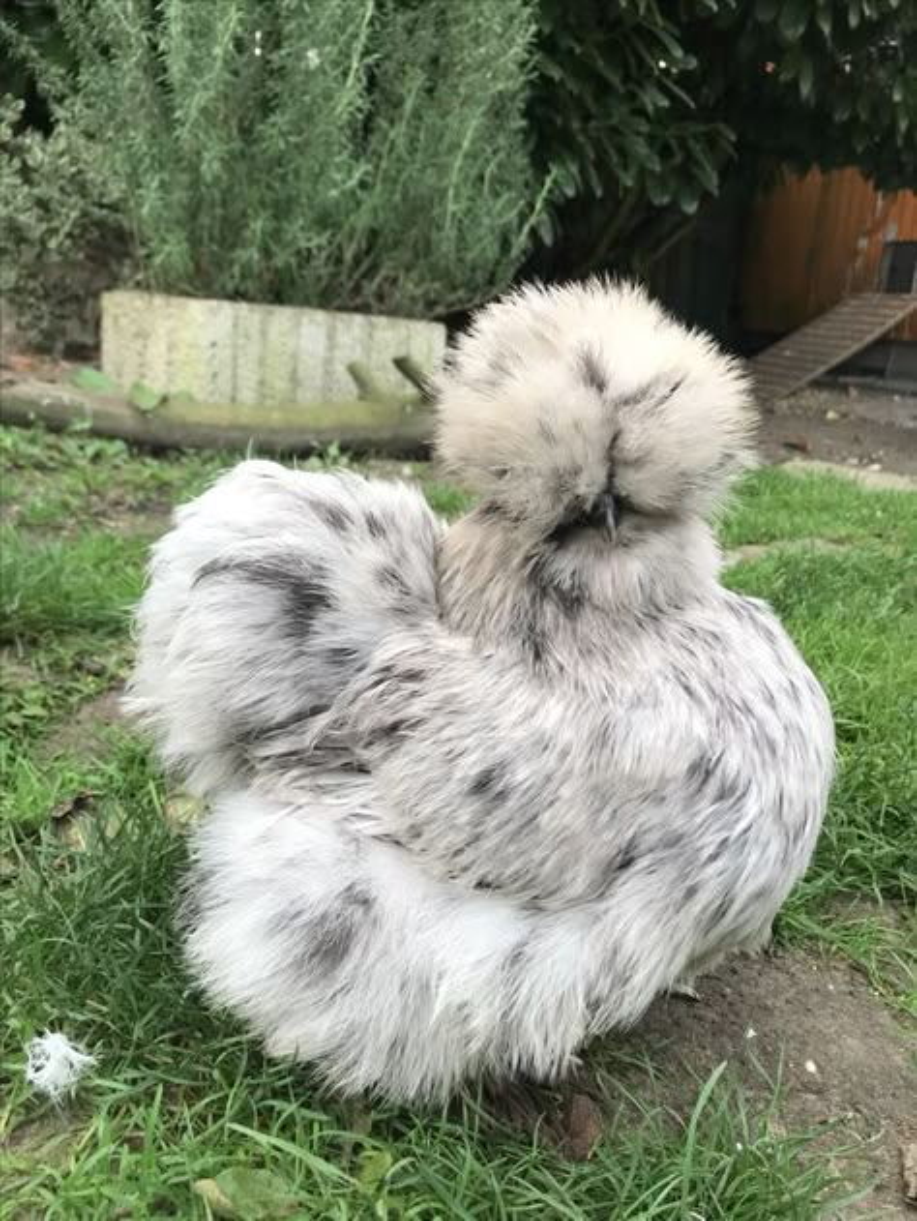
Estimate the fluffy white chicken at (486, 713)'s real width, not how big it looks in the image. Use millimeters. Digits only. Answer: 312
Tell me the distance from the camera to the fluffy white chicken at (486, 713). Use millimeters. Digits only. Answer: 738
